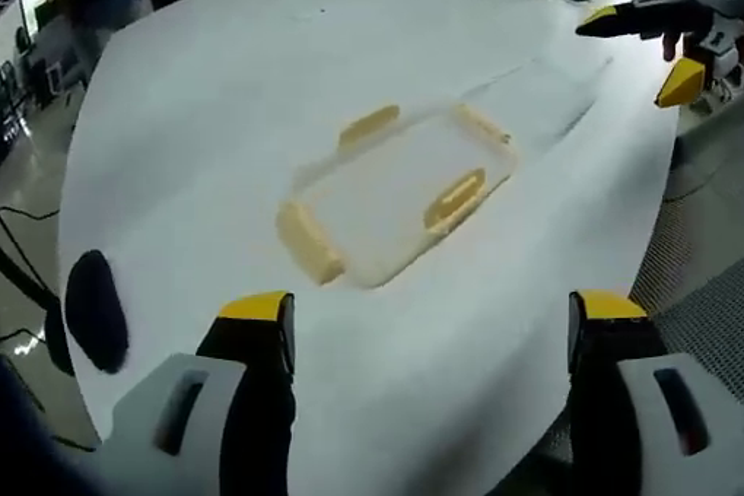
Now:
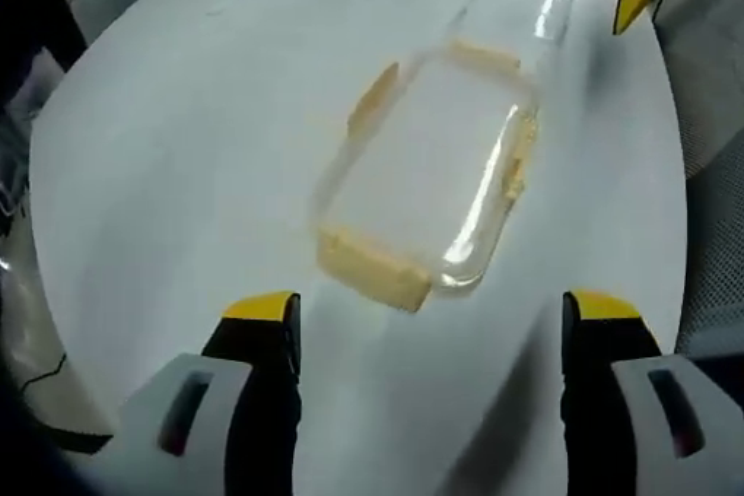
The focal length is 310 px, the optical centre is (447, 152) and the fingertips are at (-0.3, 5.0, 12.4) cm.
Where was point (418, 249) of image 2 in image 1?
[349, 246]
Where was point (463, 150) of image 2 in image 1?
[414, 189]
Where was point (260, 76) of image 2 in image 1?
[305, 82]
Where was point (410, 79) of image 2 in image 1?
[411, 123]
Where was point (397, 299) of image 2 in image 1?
[313, 270]
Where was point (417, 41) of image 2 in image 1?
[439, 96]
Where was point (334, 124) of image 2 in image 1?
[336, 137]
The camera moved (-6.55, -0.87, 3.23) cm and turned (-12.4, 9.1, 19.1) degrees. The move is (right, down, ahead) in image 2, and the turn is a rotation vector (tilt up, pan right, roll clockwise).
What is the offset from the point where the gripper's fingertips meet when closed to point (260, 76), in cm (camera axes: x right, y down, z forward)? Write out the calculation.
Same point in image 1: (305, 82)
Lens distortion: too large to triangulate
Depth ~ 24.7 cm
Right of the camera ~ -17.7 cm
Down from the camera ~ -7.1 cm
From the fingertips = (right, down, depth) - fingertips = (-17.7, -7.1, 24.7) - (-0.3, 5.0, 12.4) = (-17.4, -12.1, 12.3) cm
Would the fingertips close on that exact spot? no
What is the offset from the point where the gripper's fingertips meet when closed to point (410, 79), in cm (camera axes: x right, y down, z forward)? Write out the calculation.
Same point in image 1: (411, 123)
Lens distortion: small
With the camera's turn undone = (411, 123) rotated by (12.4, -9.1, -19.1) degrees = (338, 75)
Shift in x = 338 - 410 = -72 px
Pixels from centre = 338 - 447 = -109 px
Depth = (focal length * move right - pixels from centre * move ahead) / shift = (310 * (-6.55) - (-109) * 3.23) / (-72) = (-2030.5 - (-352.07)) / (-72) = -1678.43 / (-72) = 23.3 cm
Right of the camera ~ -2.9 cm
Down from the camera ~ -5.6 cm
From the fingertips = (right, down, depth) - fingertips = (-2.9, -5.6, 23.3) - (-0.3, 5.0, 12.4) = (-2.6, -10.6, 10.9) cm
Would the fingertips close on that exact spot? no
